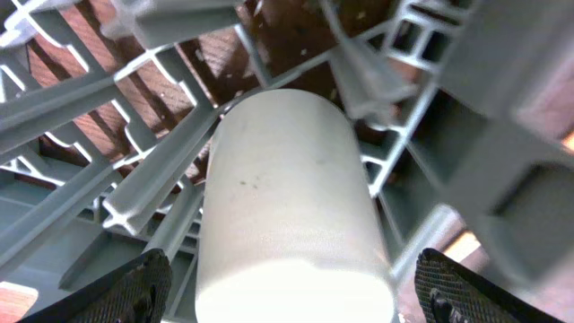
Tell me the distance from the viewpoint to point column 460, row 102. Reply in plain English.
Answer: Point column 460, row 102 is at a depth of 13.5 cm.
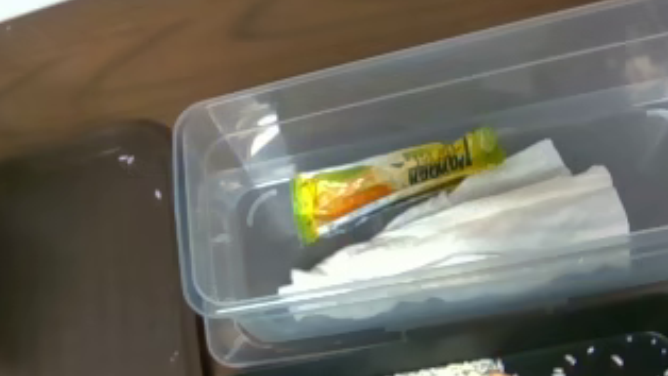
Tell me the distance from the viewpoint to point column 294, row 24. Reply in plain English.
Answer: Point column 294, row 24 is at a depth of 54.1 cm.
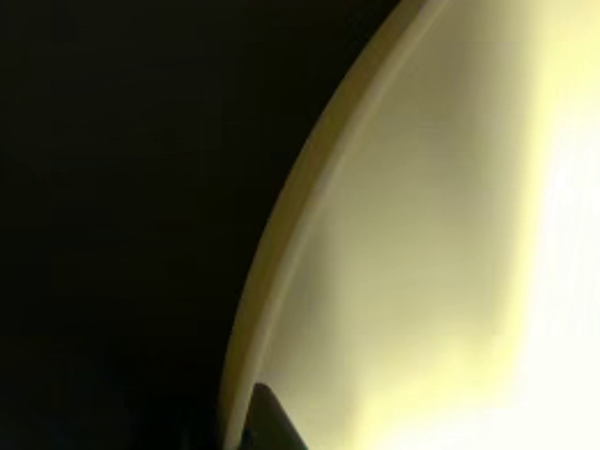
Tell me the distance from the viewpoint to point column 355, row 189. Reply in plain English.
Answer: Point column 355, row 189 is at a depth of 10.5 cm.
